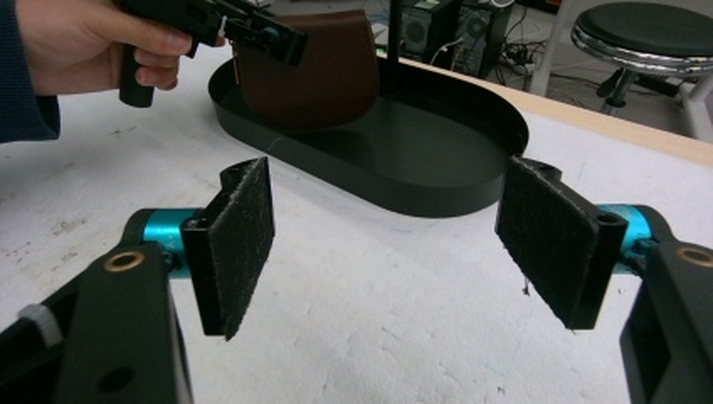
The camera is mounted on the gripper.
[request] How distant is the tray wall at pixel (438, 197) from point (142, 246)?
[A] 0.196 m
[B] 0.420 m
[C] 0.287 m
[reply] A
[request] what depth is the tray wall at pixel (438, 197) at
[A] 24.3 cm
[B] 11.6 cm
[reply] A
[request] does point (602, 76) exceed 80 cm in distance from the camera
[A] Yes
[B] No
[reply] A
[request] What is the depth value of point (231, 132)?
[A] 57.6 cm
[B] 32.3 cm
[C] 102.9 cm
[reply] B
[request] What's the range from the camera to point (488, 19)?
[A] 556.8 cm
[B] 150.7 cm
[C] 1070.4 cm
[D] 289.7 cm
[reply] B
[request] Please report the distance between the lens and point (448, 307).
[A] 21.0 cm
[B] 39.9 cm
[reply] A
